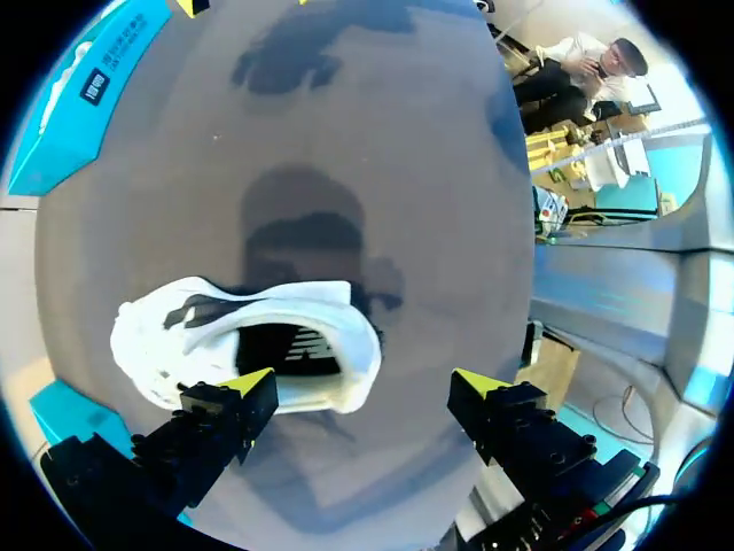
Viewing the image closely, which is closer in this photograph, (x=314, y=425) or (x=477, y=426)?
(x=477, y=426)

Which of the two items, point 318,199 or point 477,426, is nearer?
point 477,426

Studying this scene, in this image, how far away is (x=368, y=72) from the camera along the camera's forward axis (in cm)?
21.1

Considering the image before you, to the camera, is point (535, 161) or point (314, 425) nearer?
point (314, 425)

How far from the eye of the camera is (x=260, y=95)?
0.19 m

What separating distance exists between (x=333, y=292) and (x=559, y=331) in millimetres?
665

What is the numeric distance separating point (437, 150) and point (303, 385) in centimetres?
26.9

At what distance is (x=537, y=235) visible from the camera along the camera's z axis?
0.76m

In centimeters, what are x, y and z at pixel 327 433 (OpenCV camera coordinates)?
(-4.6, 18.5, 25.0)

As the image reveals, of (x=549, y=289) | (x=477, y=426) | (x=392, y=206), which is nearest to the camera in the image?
(x=477, y=426)

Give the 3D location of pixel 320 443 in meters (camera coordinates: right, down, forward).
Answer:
(-0.056, 0.203, 0.251)

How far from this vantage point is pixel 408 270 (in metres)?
0.24

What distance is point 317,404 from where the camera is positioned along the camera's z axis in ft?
0.48

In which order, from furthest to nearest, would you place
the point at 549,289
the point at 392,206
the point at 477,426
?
the point at 549,289, the point at 392,206, the point at 477,426

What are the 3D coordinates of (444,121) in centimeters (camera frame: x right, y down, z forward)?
(9.5, -19.1, 23.3)

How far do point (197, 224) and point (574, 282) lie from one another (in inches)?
27.43

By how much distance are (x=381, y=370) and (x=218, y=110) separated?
0.35 metres

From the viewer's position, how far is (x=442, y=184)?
0.24 metres

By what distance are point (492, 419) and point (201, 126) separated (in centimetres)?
34.0

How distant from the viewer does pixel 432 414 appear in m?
0.27

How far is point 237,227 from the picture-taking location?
0.690 feet

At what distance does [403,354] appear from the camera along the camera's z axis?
25.4cm

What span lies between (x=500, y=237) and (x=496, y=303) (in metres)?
0.08
